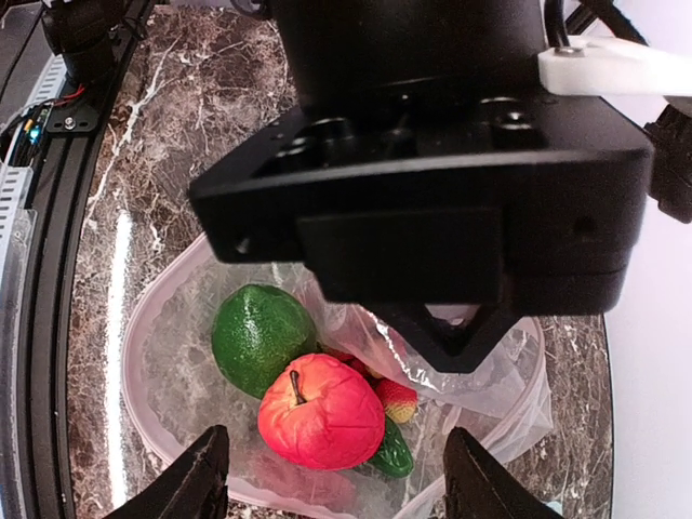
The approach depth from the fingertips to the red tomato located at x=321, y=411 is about 6.5 centimeters.
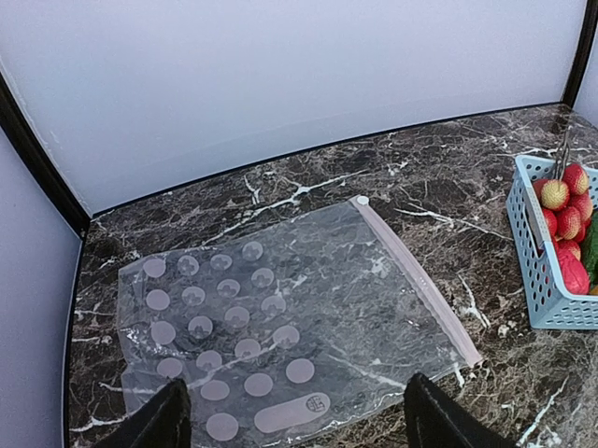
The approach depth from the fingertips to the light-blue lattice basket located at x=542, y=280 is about 14.9 centimeters.
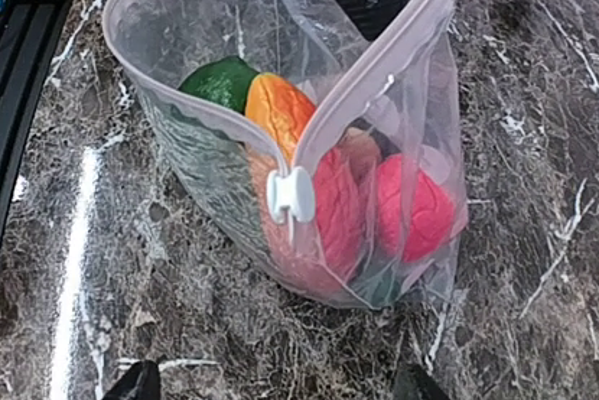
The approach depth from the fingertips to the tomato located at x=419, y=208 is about 16.3 centimeters.
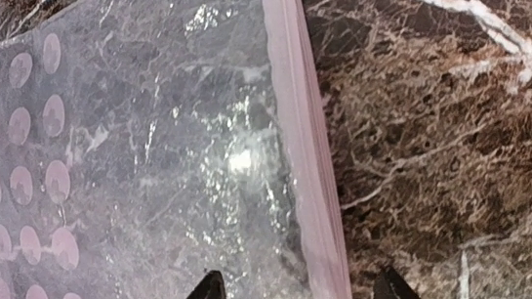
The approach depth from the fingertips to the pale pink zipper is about 5.7 centimeters.
